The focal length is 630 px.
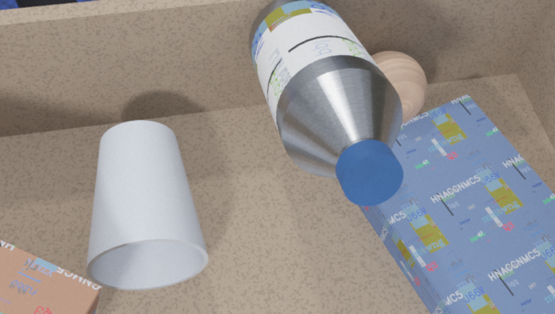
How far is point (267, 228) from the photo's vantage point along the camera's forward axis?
0.460 metres

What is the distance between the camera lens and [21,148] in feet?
1.605

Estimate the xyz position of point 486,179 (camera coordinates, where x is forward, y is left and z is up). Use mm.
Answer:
(454, -150, -16)

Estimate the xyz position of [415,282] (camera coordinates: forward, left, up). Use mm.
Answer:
(431, -95, -86)

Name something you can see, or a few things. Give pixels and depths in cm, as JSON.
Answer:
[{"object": "bottle", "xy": [328, 98], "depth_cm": 31.8}, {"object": "cup", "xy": [143, 212], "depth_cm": 38.1}]

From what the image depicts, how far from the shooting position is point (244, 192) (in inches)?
18.71

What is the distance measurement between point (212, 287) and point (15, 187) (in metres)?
0.169

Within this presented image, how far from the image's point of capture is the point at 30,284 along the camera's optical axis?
31.3 cm

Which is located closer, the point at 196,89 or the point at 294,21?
the point at 294,21

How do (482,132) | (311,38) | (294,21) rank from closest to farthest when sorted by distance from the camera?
(311,38) → (294,21) → (482,132)

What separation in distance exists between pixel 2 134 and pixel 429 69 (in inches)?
13.60

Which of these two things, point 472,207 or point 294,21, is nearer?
point 294,21

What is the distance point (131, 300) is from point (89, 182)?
101 mm

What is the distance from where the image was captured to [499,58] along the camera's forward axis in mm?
527

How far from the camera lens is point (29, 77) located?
0.445 metres

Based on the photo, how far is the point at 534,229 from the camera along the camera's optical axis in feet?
1.421

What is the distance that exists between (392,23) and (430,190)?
0.126 meters

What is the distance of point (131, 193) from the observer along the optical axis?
39.0 centimetres
